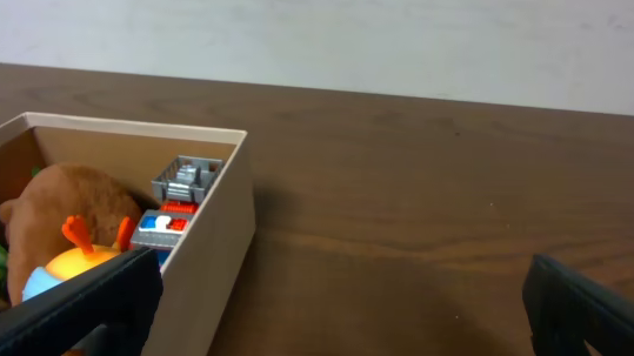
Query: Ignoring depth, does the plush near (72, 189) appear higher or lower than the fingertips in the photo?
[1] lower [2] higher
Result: [2]
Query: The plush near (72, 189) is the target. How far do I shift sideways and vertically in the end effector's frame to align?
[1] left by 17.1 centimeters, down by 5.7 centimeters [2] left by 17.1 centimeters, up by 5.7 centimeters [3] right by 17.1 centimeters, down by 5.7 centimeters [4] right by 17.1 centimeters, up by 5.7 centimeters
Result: [1]
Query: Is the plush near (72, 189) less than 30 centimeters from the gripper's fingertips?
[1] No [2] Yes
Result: [2]
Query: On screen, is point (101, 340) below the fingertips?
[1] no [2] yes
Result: [2]
